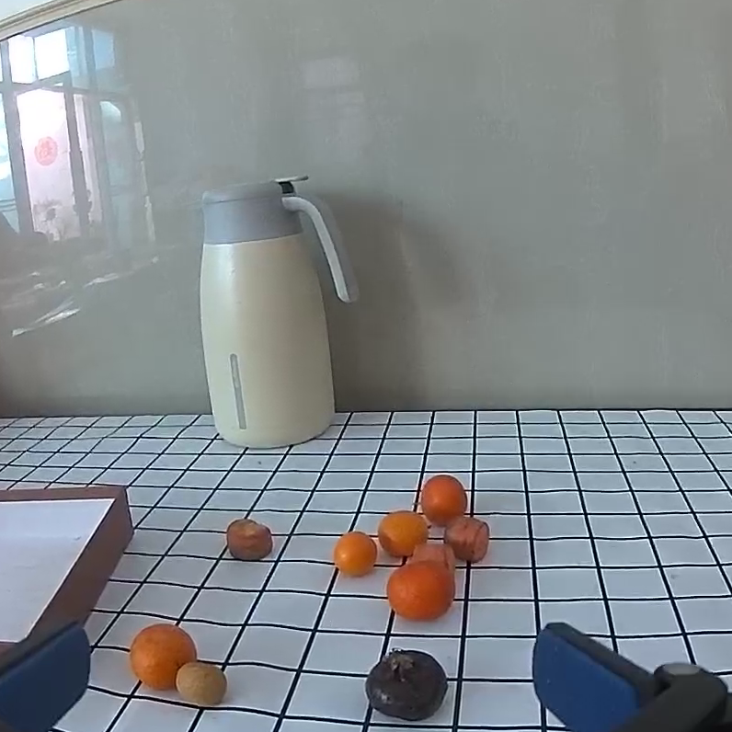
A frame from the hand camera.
1. width of the dark wrinkled fruit at (406,688)?
(A) 45 millimetres
(B) 10 millimetres
(C) 21 millimetres
(D) 5 millimetres
A
2. From this vantage point, how far off is the cream thermos jug?
(A) 2849 millimetres
(B) 5868 millimetres
(C) 671 millimetres
(D) 1383 millimetres
C
3. Can you tell me whether the tabletop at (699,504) or the small tan fruit at (202,683) is closer to the camera?
(A) the tabletop
(B) the small tan fruit
B
4. Let me check the distance from the tabletop to the small tan fruit at (202,683).
(A) 267 millimetres
(B) 426 millimetres
B
